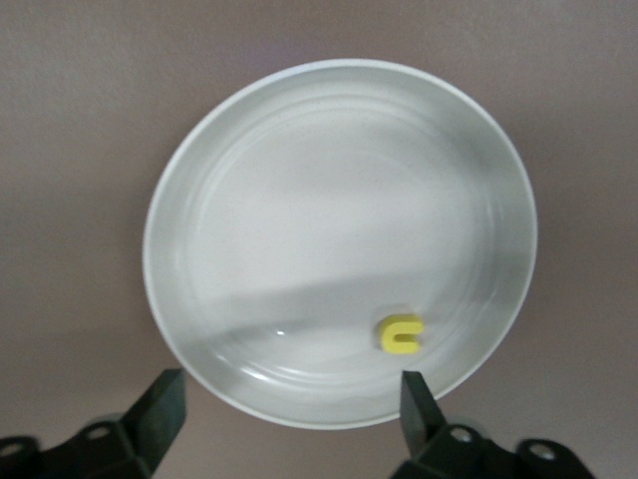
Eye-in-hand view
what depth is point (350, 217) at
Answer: 207 millimetres
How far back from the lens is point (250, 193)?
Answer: 197 millimetres
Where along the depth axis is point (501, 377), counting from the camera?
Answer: 257 millimetres
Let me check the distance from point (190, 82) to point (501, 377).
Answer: 259 millimetres
